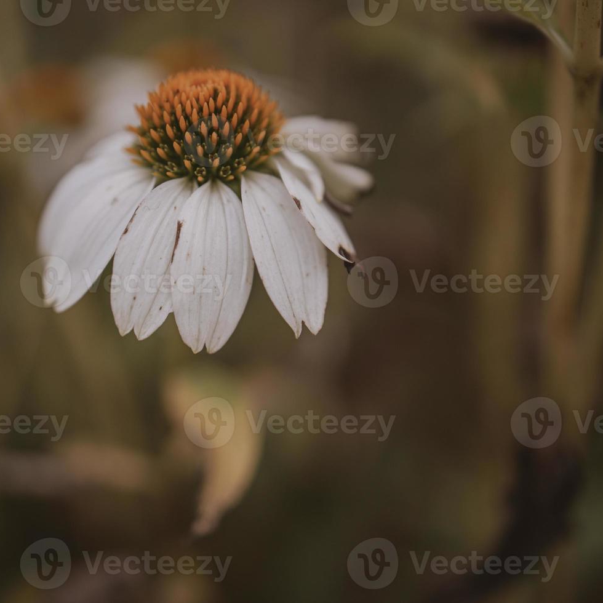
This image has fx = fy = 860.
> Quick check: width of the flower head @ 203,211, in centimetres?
6.8 cm
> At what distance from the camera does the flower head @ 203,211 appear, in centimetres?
17.3 cm
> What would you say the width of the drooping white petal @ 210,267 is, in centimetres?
1.6 cm
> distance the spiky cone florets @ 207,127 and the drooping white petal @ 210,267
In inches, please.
1.4 in
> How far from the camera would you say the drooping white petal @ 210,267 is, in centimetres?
16.8 cm
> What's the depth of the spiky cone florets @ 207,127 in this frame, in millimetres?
184 mm
